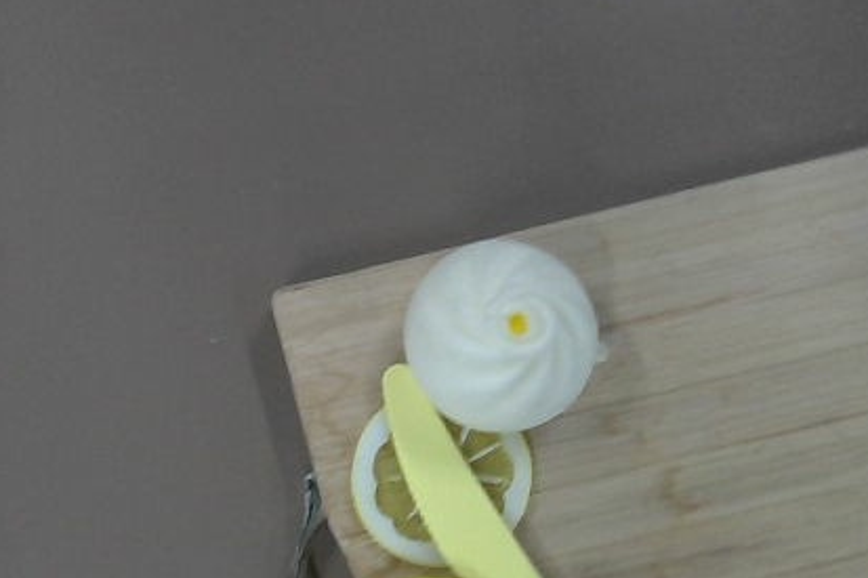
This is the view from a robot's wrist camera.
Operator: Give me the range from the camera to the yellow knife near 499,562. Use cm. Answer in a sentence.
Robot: In this image, the depth of the yellow knife near 499,562 is roughly 31.2 cm.
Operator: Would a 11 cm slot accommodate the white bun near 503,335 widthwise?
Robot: yes
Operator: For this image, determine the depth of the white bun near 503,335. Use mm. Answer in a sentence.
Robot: The estimated depth of the white bun near 503,335 from the camera is 283 mm.
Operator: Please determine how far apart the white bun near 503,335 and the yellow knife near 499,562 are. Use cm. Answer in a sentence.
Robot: The direct distance between the white bun near 503,335 and the yellow knife near 499,562 works out to 7.6 cm.
